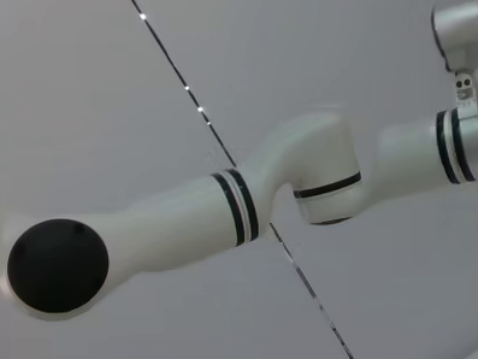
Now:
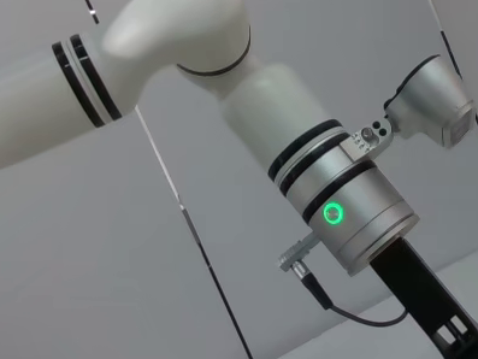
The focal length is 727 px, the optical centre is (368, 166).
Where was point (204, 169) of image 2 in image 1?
[310, 227]
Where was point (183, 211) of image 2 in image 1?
[297, 270]
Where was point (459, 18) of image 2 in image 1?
out of view
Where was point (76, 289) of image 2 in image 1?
[210, 356]
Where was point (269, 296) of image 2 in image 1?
[388, 342]
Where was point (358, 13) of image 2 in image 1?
[433, 58]
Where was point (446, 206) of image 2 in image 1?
out of view
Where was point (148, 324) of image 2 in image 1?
out of view
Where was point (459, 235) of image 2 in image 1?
out of view
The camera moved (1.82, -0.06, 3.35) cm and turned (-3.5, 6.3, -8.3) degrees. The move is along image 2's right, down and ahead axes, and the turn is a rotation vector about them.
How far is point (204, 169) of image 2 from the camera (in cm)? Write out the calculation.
Match in image 1: (310, 227)
Lens distortion: small
Corrected for the turn = (310, 227) rotated by (3.5, -6.3, 8.3) degrees = (224, 168)
Shift in x = 224 - 204 = 20 px
Pixels from centre = 224 - 368 = -144 px
Depth = (focal length * move right - pixels from centre * move ahead) / shift = (727 * 1.82 - (-144) * 3.35) / 20 = (1323.14 - (-482.4)) / 20 = 1805.54 / 20 = 90.3 cm
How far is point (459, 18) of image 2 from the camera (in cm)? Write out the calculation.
Match in image 1: out of view, so can't triangulate
Depth: about 94.6 cm
